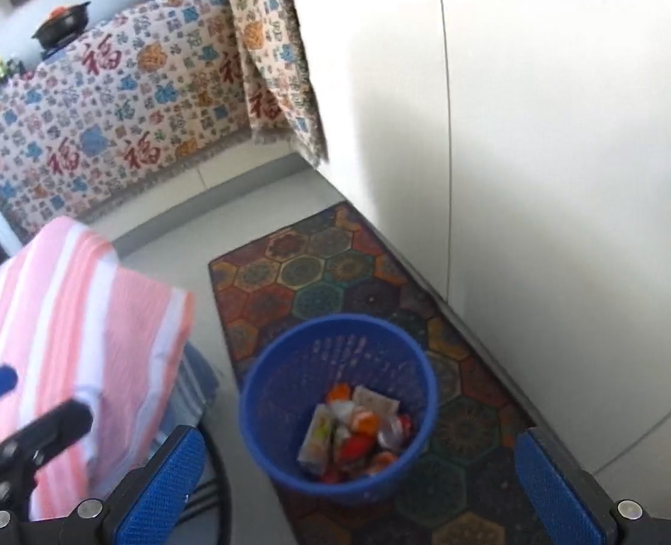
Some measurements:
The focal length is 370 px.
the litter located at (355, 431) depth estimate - 543 millimeters
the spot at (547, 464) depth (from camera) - 73 millimeters
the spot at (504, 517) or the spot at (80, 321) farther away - the spot at (504, 517)
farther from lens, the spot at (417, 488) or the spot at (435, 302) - the spot at (435, 302)
